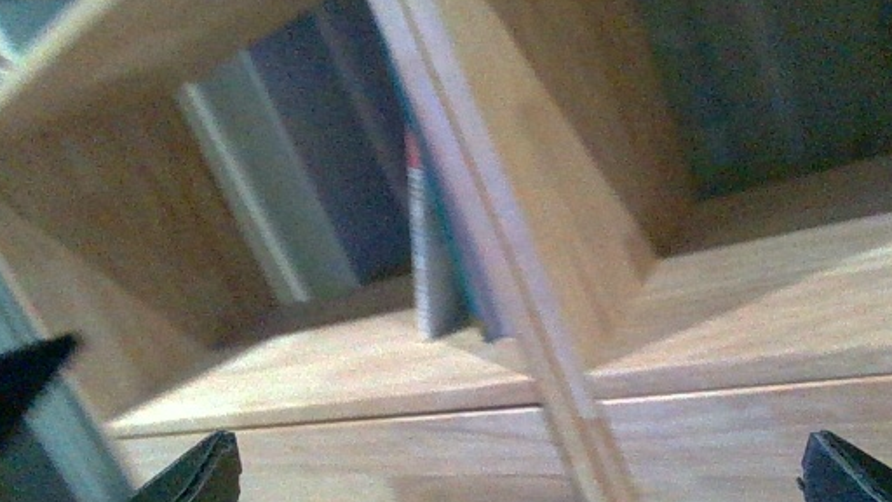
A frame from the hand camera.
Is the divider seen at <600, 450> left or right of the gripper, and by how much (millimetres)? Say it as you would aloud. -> right: seventy-five millimetres
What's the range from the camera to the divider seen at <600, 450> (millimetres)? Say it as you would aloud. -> four hundred sixteen millimetres
